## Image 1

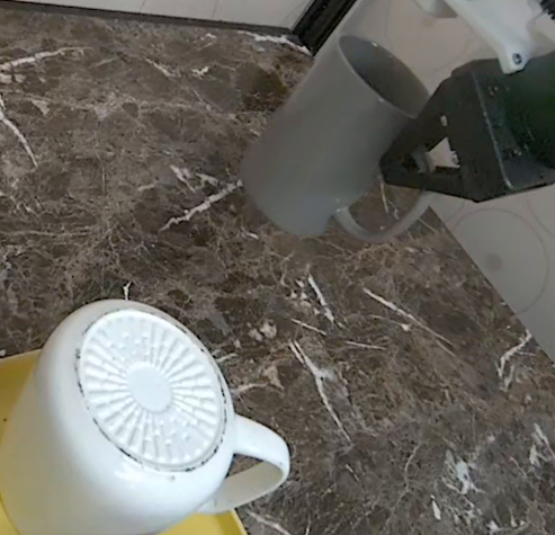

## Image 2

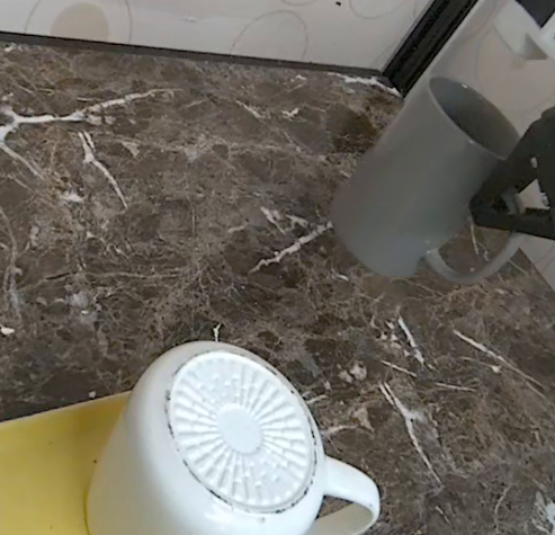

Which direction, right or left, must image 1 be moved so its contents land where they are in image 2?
Right
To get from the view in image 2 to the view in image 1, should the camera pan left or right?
Right
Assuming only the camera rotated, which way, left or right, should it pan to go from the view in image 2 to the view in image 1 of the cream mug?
Right
